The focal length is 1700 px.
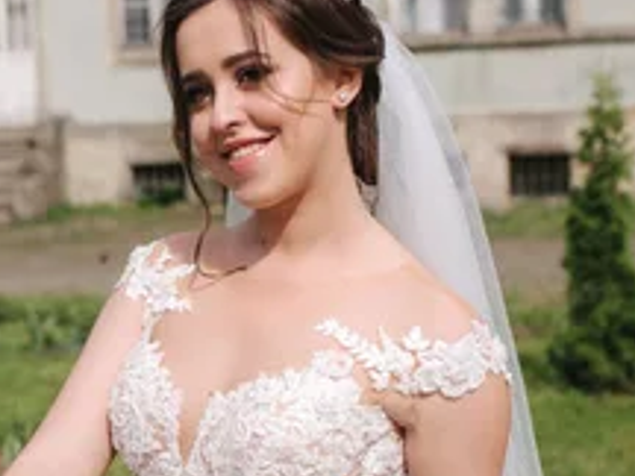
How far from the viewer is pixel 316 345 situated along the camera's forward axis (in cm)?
266

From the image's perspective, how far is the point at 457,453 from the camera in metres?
2.55

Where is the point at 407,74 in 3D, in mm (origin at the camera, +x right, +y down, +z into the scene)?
(164, -301, 3208)

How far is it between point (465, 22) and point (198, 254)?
17.3m

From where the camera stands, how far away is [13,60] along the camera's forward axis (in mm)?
21259

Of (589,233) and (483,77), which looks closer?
(589,233)

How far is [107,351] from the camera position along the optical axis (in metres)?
2.88

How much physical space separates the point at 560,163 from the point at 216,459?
17.6 m

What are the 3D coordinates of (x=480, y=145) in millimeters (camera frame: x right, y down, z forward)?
(1840, -1047, 19763)

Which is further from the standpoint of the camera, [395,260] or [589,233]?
[589,233]

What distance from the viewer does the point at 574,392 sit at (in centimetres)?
999

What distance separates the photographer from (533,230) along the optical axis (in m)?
17.7

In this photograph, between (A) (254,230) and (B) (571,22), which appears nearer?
(A) (254,230)

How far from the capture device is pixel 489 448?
255 cm

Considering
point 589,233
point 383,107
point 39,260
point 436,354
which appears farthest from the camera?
point 39,260

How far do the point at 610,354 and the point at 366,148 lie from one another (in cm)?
734

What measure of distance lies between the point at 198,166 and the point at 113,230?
16110 mm

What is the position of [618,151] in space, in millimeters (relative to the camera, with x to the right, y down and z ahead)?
(1876, -537, 10980)

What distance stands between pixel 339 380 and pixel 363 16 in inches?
24.3

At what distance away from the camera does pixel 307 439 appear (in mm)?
2584

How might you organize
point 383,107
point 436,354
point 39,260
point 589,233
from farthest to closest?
point 39,260, point 589,233, point 383,107, point 436,354

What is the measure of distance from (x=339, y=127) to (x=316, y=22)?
182 mm

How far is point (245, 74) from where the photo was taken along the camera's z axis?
267 centimetres
